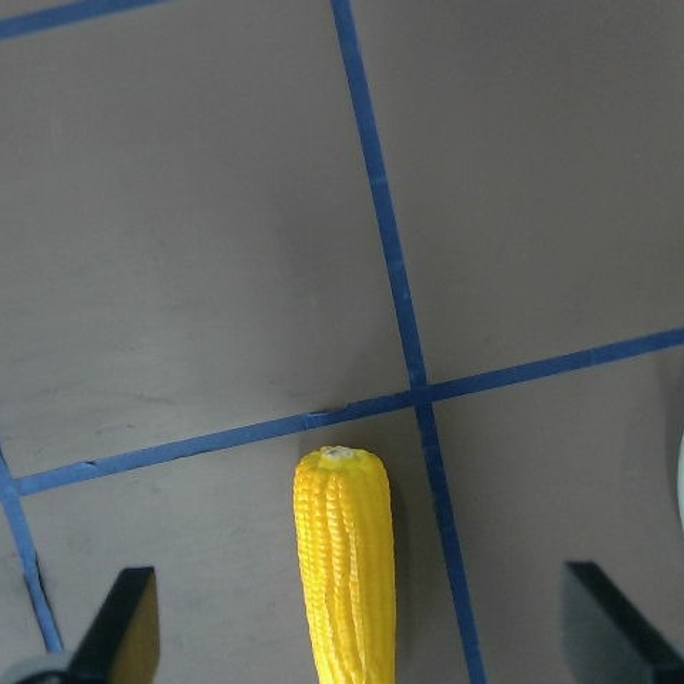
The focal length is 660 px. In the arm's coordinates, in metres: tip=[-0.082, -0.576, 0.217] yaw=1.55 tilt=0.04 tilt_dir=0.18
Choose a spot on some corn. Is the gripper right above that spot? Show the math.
Corn: at (344, 520)
Spot straight below the gripper: (320, 390)
Error right in the image ≈ 0.010 m
Error up in the image ≈ -0.057 m
Image right, in the arm's axes = (cos(yaw), sin(yaw)) = (cos(1.55), sin(1.55)) = (0.021, 1.000)
Image up, in the arm's axes = (-sin(yaw), cos(yaw)) = (-1.000, 0.021)
Move = error right × image right + error up × image up = 0.010 × (0.021, 1.000) + (-0.057) × (-1.000, 0.021) = (0.057, 0.009) m
Goal = tip + move = (-0.082, -0.576) + (0.057, 0.009) = (-0.025, -0.567) m
Distance to move = √(0.057² + 0.009²) = 0.058 m
Lined up (within 0.02 m)? 0.058 ≥ 0.02, so no
